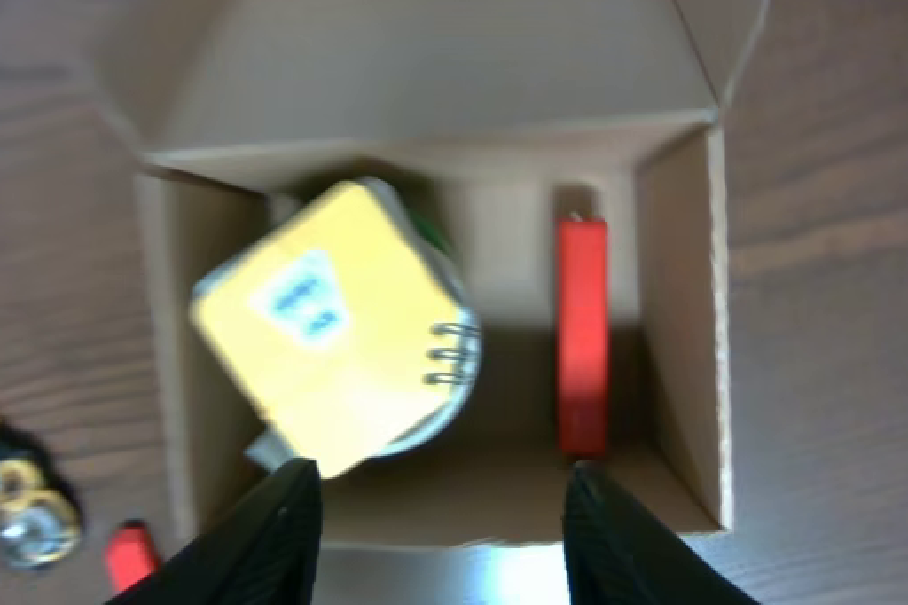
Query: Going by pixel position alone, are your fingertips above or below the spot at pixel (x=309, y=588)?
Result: Above.
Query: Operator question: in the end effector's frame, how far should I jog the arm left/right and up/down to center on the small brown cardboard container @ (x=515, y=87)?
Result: 1.0 in to the right, 1.9 in up.
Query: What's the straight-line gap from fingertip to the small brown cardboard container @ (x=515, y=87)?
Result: About 5.4 in.
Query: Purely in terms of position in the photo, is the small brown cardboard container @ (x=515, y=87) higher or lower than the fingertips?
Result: Higher.
